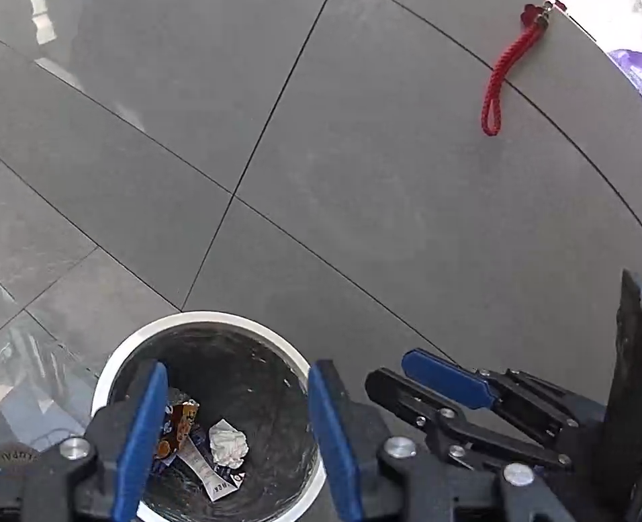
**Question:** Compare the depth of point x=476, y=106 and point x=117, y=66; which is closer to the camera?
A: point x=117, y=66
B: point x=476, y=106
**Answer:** B: point x=476, y=106

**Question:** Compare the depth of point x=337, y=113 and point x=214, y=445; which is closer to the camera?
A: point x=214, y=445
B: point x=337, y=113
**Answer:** B: point x=337, y=113

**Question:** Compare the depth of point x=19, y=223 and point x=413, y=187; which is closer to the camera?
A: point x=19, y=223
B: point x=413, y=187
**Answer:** B: point x=413, y=187

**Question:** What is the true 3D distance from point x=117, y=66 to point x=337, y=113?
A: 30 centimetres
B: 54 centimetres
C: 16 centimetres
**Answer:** A: 30 centimetres

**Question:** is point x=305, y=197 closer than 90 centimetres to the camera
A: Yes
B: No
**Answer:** A: Yes

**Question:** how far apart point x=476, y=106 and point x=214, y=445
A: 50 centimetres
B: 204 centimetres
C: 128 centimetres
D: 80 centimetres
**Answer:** A: 50 centimetres

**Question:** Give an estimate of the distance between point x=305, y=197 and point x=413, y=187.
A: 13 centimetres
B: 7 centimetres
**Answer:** A: 13 centimetres

